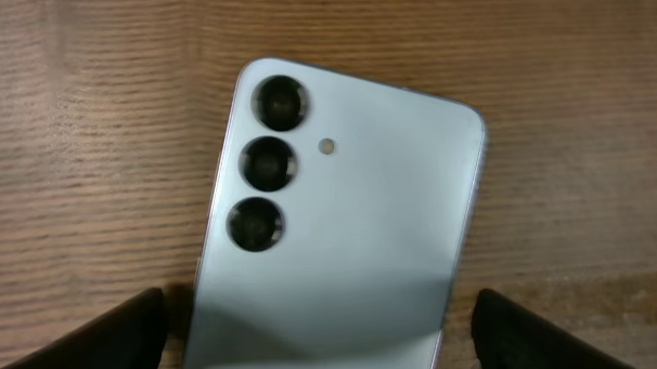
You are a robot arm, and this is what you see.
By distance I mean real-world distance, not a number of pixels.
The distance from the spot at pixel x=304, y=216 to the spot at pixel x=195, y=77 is 50 millimetres.
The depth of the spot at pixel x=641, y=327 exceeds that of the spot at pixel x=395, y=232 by 21 millimetres.
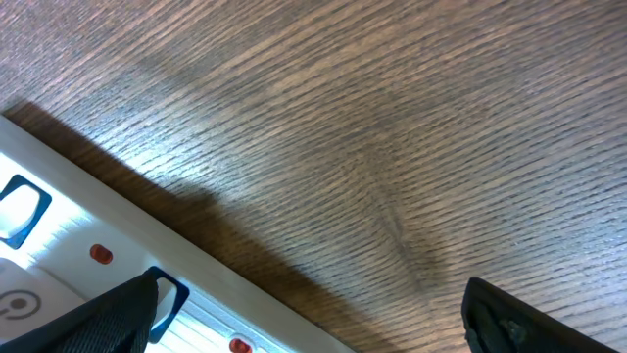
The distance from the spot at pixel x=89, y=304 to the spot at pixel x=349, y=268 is 74 millimetres.
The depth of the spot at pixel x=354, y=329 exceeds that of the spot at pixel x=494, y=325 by 36 millimetres.
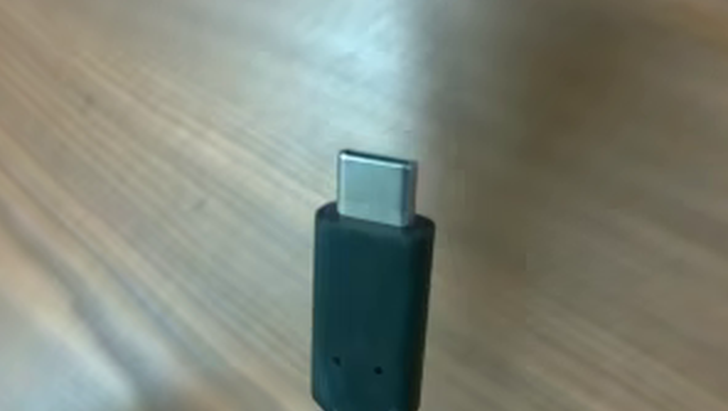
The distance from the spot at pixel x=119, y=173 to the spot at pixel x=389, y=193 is 369 millimetres.
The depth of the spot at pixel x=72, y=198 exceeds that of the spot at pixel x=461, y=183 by 90 millimetres.
